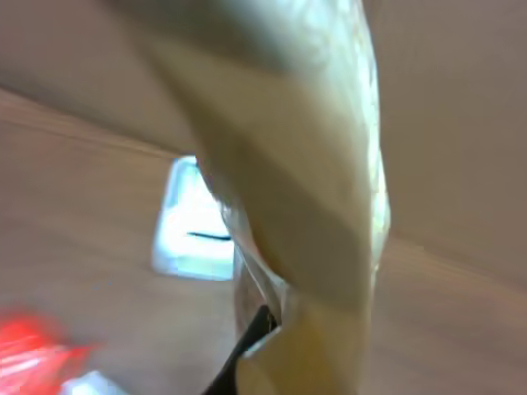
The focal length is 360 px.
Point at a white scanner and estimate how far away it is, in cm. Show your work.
Position in the image: (193, 219)
Edges: (193, 156), (193, 278)
Size in pixels = 278 - 156 = 122 px
Actual size: about 14.0 cm
Depth = focal length * actual size / size in pixels = 360 * 14.0 / 122 = 41.3 cm
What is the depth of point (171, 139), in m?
0.494
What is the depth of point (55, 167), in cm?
45.0
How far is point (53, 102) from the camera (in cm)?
49.5
